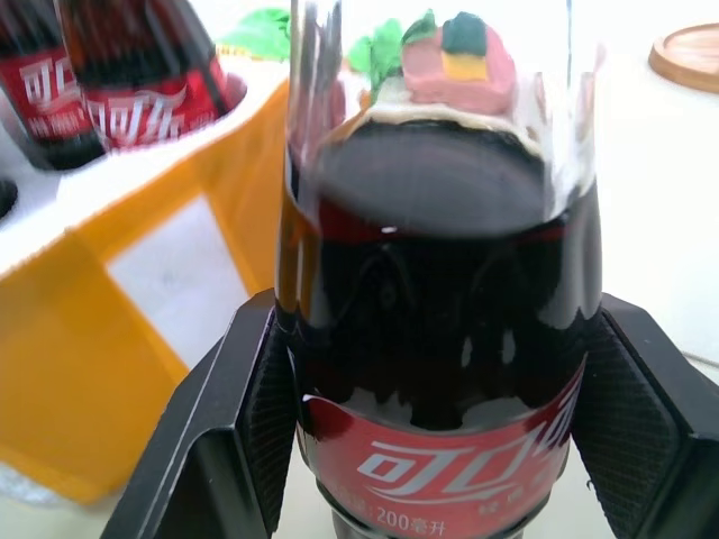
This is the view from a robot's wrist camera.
Find the real distance, not the image one, between the spot at pixel <442, 480> and the spot at pixel <240, 376>.
I get 3 cm.
Find a cola bottle and give the pixel.
<431, 337>
